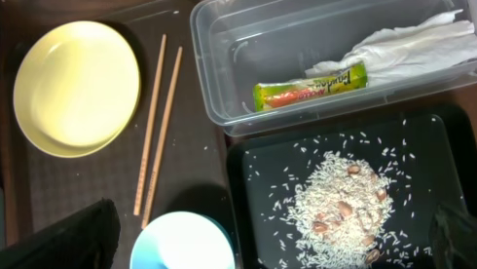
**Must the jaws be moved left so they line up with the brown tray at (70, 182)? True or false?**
True.

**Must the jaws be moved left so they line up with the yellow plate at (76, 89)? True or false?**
True.

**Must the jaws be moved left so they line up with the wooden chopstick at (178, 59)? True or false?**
True.

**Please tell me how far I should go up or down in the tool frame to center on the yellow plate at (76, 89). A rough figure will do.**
Down: 8 cm.

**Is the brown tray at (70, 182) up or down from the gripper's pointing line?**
Down.

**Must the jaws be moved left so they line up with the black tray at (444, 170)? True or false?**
False.

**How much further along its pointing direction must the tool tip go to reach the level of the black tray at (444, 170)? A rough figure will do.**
23 cm.

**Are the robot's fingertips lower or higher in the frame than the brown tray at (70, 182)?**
Lower.

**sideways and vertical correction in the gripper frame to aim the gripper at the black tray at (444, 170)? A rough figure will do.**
Right: 20 cm, down: 14 cm.

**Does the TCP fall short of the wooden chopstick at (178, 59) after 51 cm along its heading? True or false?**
False.

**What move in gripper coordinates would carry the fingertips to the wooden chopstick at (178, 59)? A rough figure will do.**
Left: 12 cm, down: 4 cm, forward: 34 cm.

